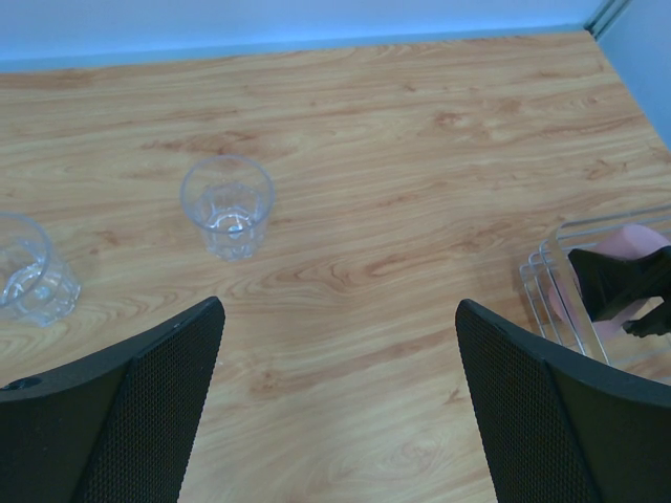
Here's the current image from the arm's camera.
**What's the range from the camera to the surface at (648, 451)?**
~0.057 m

**What's the depth to the surface at (495, 152)?**
~0.574 m

**how much further back is the surface at (318, 323) compared to the surface at (63, 431)**
~0.369 m

**what is distance of the surface at (477, 355) to the camera**
~0.126 m

**Give the depth of the surface at (505, 106) relative to the camera.**
~0.614 m

**Could you estimate how far the surface at (12, 262) is from the camera?**
~0.397 m

